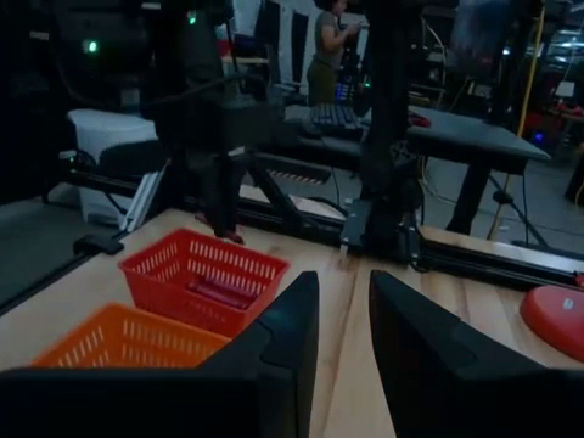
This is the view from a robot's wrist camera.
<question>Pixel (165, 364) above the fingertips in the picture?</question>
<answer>no</answer>
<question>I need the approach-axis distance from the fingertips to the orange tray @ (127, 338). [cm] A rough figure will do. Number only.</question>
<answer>19</answer>
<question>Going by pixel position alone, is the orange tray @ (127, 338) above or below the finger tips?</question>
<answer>below</answer>
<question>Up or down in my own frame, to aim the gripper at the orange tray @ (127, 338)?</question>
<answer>down</answer>
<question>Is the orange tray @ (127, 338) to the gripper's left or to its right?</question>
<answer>left</answer>
